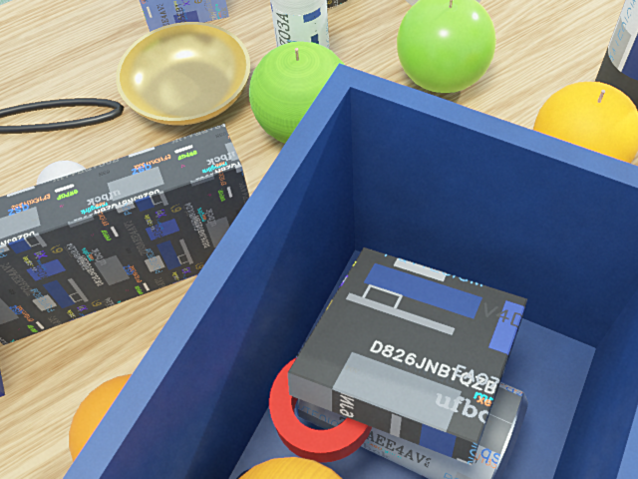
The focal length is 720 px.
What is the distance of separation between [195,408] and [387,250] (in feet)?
0.644

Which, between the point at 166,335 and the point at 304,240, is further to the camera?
the point at 304,240

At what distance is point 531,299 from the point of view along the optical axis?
0.455 meters

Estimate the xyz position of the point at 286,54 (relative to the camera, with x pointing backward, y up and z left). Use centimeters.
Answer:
(-52.2, 13.3, 2.3)

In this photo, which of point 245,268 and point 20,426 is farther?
point 20,426

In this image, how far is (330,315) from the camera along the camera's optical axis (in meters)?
0.377

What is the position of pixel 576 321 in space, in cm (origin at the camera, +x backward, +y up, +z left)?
(-45.0, -5.2, -16.3)

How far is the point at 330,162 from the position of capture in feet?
1.274

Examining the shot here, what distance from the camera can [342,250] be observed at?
0.482 m

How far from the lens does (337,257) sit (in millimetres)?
477

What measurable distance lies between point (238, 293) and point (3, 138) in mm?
346

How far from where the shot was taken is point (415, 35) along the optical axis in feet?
1.777

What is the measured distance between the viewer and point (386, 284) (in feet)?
1.285

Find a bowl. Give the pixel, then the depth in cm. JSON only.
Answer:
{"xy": [183, 73], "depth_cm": 61.0}

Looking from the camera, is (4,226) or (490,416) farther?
(4,226)

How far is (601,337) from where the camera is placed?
1.481 ft

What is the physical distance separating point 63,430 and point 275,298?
178mm

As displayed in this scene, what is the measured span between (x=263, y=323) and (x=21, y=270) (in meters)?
0.156
